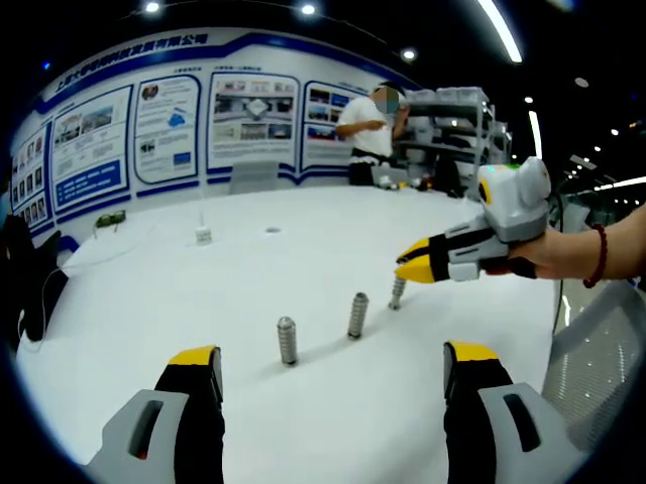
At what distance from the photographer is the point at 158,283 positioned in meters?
0.28

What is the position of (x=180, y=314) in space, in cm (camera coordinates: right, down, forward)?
(-19.8, 8.9, 22.6)

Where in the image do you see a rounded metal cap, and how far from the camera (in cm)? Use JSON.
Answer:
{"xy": [288, 325], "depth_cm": 16.4}

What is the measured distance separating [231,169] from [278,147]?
54.6 cm

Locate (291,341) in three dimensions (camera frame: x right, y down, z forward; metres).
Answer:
(-0.032, 0.081, 0.171)

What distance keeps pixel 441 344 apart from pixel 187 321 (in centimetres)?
31.3

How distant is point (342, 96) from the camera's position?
7.092ft

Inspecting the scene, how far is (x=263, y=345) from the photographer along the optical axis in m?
0.20

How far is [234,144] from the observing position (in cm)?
179.5

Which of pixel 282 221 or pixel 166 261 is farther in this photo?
pixel 282 221

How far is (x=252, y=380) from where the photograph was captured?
0.16 m

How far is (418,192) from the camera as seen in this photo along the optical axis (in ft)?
4.68

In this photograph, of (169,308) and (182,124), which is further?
(182,124)

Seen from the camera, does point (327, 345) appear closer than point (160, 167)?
Yes

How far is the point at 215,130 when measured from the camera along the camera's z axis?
5.314 feet

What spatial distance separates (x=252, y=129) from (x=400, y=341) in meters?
2.23

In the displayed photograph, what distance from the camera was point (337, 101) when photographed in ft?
7.09

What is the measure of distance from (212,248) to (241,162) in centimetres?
153.9
